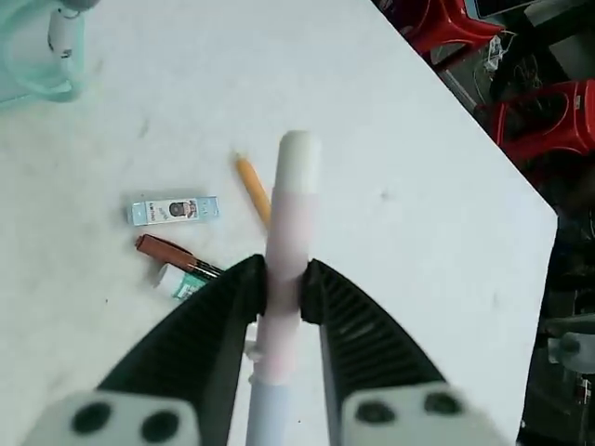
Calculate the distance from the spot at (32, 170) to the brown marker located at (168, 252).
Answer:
9.5cm
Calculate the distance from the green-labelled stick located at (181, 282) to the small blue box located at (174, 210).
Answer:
5.2cm
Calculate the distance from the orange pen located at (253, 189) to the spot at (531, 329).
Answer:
40.4cm
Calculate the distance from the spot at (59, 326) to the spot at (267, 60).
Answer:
26.0cm
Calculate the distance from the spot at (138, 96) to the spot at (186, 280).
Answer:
13.6cm
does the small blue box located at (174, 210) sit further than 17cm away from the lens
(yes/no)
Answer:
Yes
